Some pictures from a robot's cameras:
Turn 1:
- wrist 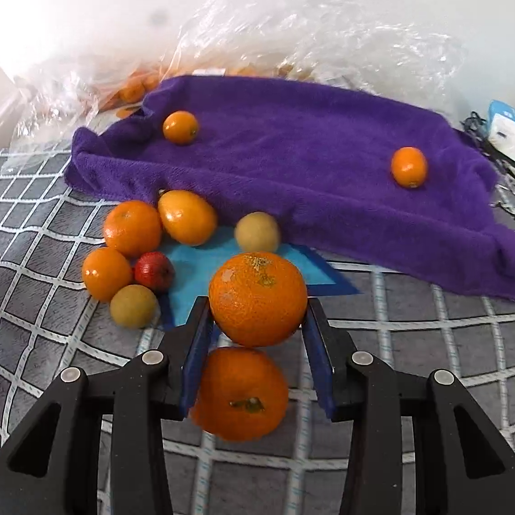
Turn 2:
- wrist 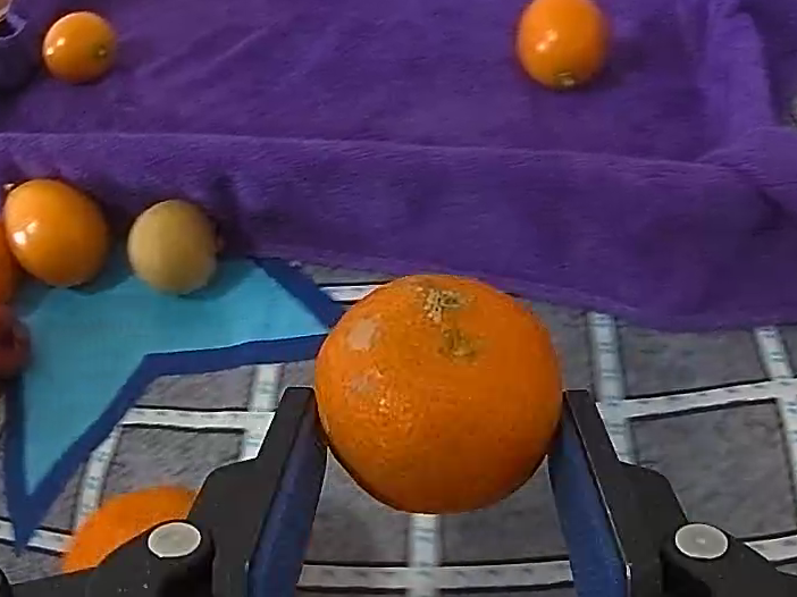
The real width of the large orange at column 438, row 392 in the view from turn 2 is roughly 38mm.
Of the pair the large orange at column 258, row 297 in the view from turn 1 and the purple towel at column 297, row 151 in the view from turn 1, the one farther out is the purple towel.
